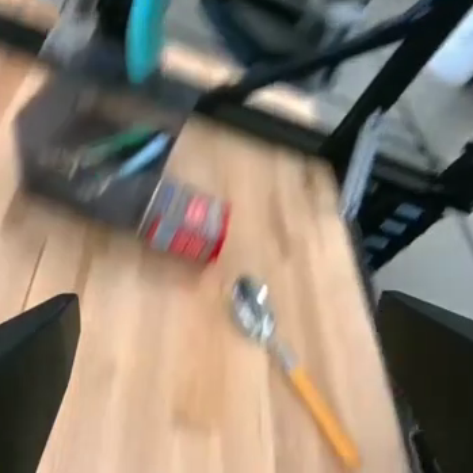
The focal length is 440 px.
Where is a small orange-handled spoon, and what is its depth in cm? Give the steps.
Location: (251, 308)
Edges: (237, 279), (327, 441)
Size in the image = sqrt((327 - 237)**2 + (441 - 279)**2) = 185 px
Physical size ~ 16.5 cm
Distance = focal length * physical size / size in the image = 440 * 16.5 / 185 = 39.2 cm
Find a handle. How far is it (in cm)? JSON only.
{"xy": [327, 420], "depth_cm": 38.6}
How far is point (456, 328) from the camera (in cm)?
8.2
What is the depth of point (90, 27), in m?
0.556
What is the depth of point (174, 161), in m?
0.551
